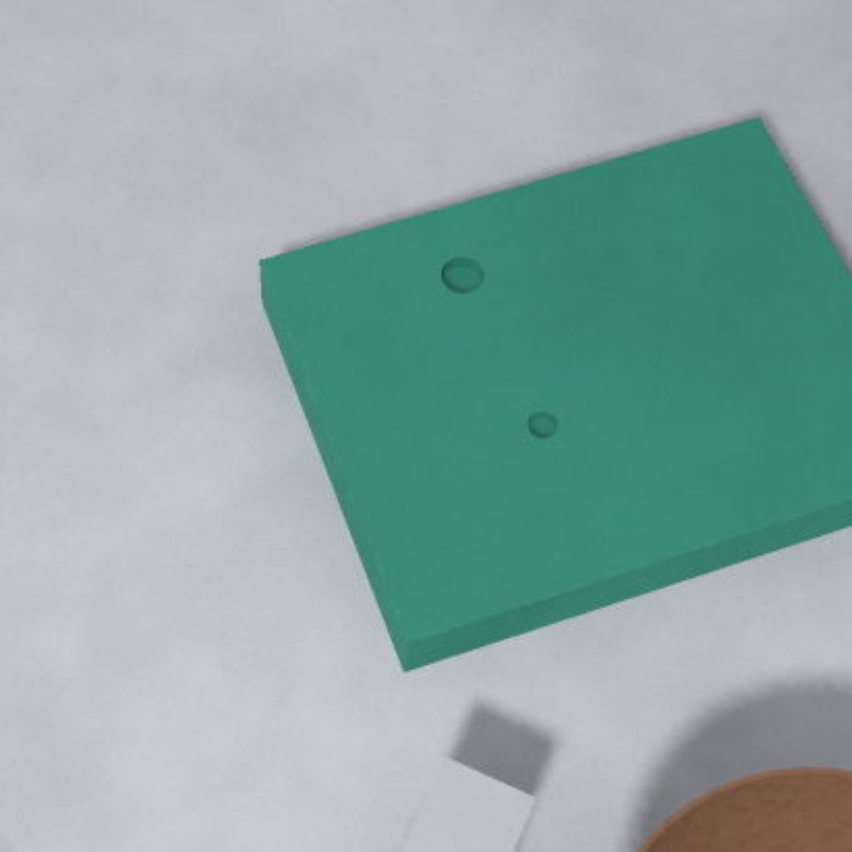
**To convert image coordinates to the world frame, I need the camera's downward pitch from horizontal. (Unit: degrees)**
62°

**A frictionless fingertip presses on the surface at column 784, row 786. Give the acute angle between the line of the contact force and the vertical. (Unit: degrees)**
75°

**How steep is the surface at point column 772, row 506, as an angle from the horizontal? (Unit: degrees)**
0°

